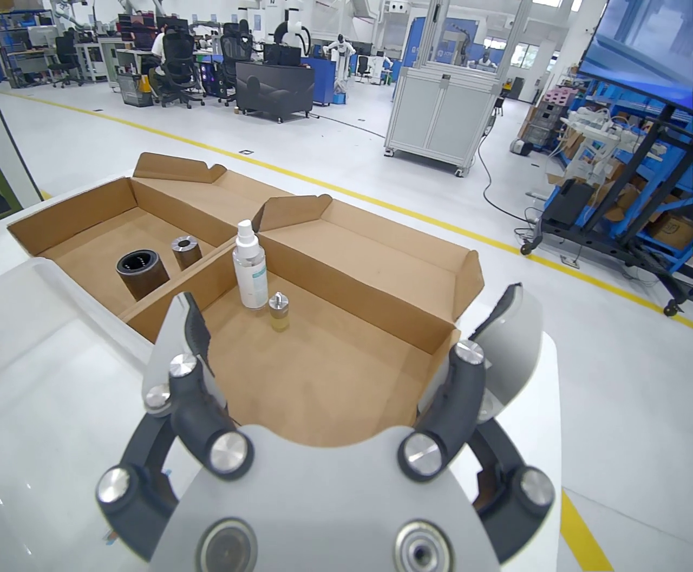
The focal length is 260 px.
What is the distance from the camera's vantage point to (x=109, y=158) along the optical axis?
208.1 cm

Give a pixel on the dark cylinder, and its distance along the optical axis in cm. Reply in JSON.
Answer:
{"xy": [139, 273], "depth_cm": 31.9}

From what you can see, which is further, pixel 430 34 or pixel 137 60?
pixel 137 60

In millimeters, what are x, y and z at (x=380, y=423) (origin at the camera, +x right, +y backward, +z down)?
(54, -291, 166)

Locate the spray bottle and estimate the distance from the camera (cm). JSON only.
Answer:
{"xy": [248, 271], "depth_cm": 33.6}

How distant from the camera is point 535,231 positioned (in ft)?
5.406

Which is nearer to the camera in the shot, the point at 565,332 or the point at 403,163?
the point at 565,332

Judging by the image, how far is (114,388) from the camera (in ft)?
0.957

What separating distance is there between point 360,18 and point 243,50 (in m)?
4.520

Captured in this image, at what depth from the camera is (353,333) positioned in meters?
0.373

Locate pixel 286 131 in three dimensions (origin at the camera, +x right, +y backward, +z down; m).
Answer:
(-0.579, -3.165, -1.810)

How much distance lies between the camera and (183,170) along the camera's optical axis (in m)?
0.589

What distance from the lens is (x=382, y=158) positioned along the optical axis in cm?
280.2

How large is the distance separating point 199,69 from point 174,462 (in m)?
5.152

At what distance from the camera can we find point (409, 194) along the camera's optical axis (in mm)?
2167

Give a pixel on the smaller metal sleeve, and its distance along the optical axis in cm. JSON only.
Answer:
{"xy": [186, 251], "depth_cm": 38.8}

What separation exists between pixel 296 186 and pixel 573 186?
1.884 meters

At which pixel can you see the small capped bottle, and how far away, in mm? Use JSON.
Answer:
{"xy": [279, 314], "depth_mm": 343}

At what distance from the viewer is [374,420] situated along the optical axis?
29.3 centimetres

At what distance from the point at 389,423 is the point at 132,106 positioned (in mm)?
4812

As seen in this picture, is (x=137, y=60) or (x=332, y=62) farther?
(x=332, y=62)
